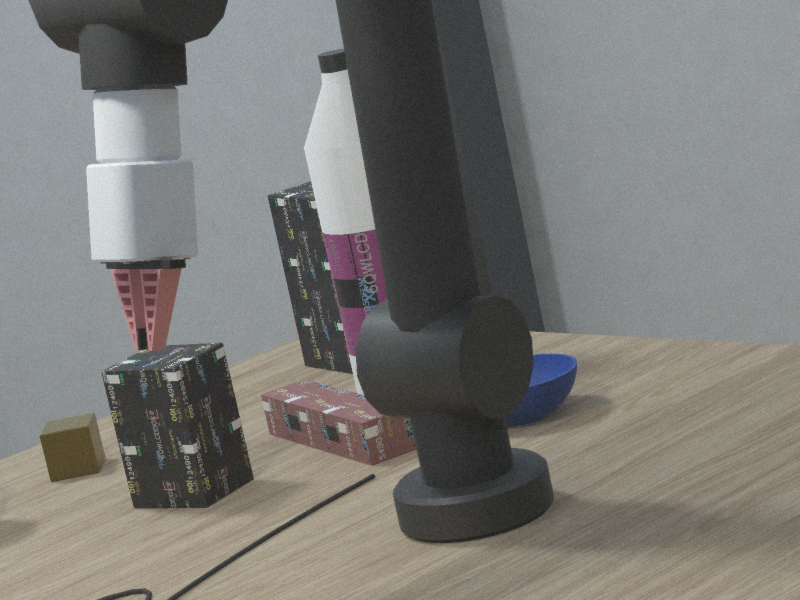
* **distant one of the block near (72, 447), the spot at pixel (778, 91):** spot at pixel (778, 91)
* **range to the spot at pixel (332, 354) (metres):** 2.5
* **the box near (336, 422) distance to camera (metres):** 2.2
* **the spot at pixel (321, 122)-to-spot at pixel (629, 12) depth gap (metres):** 2.8
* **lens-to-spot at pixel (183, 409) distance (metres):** 2.2
